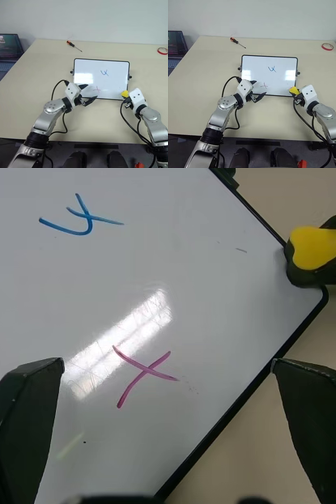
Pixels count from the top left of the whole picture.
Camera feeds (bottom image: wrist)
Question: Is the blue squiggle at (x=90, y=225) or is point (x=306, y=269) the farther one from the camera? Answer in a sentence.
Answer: Measured from the camera, the farther of the blue squiggle at (x=90, y=225) and point (x=306, y=269) is point (x=306, y=269).

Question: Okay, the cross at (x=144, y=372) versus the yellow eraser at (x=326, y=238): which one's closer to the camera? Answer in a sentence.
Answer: Weighing the cross at (x=144, y=372) against the yellow eraser at (x=326, y=238) for camera distance, the nearer is the cross.

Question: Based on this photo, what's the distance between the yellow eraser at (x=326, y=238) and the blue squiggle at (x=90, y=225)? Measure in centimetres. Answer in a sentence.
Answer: The real-world distance between the yellow eraser at (x=326, y=238) and the blue squiggle at (x=90, y=225) is approximately 15.5 cm.

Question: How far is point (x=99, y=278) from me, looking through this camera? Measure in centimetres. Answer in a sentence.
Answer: Point (x=99, y=278) is at a depth of 17.0 cm.

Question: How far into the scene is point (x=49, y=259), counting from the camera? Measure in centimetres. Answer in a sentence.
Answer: Seen from the camera, point (x=49, y=259) lies at a depth of 16.4 cm.

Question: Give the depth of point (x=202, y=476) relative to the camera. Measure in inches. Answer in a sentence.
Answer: The distance from the camera to point (x=202, y=476) is 5.8 in.

